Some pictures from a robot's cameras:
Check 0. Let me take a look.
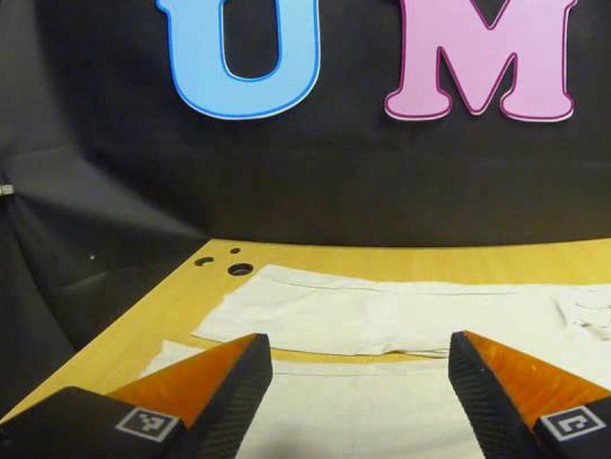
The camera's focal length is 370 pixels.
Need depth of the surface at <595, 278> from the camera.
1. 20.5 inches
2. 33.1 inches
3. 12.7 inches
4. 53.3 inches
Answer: 1.
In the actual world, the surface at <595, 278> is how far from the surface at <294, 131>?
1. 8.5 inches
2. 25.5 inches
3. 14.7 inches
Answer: 2.
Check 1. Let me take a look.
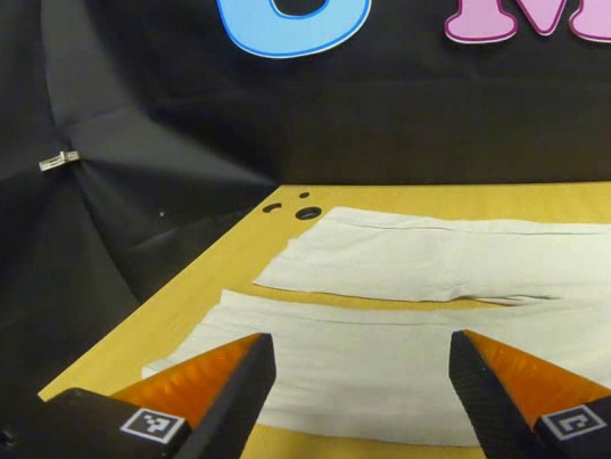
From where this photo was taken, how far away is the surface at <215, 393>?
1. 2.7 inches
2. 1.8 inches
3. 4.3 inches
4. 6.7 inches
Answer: 3.
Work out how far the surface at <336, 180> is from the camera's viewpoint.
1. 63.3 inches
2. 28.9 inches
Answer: 2.
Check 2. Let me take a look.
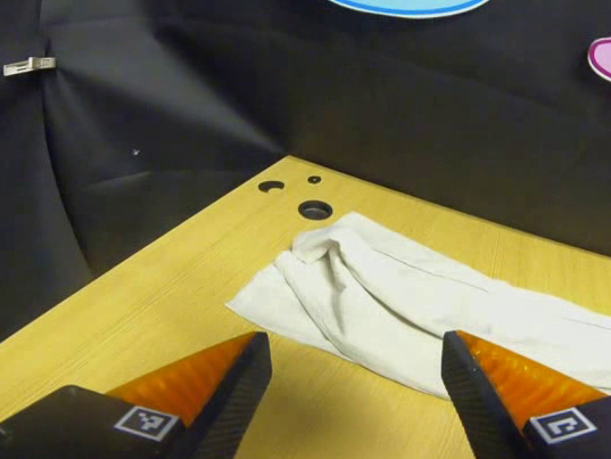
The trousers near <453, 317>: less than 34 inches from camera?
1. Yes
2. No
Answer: 1.
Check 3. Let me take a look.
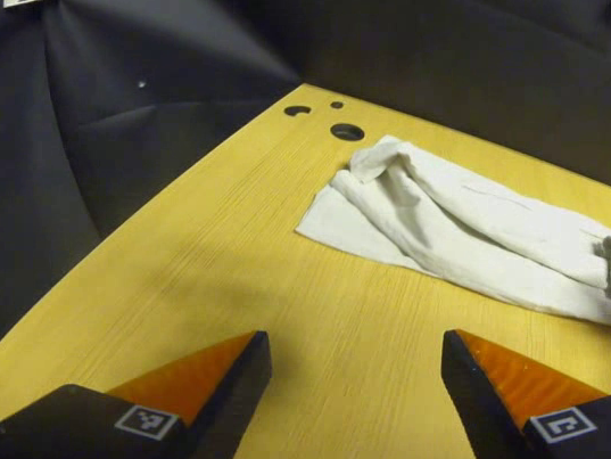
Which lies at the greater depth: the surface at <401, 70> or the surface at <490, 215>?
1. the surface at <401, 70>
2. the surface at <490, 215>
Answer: 1.
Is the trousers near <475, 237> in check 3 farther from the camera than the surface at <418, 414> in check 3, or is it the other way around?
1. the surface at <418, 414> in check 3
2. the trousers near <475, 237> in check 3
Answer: 2.
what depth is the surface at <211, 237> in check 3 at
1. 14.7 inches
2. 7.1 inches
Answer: 1.
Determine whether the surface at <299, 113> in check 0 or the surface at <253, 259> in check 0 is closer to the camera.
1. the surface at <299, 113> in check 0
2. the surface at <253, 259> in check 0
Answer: 1.
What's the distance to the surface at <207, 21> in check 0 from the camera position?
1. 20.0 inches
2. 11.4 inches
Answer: 1.
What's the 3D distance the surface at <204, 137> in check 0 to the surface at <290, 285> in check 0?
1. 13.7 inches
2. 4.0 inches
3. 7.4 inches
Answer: 1.
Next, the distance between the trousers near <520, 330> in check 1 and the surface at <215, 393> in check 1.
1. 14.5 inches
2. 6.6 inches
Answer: 1.
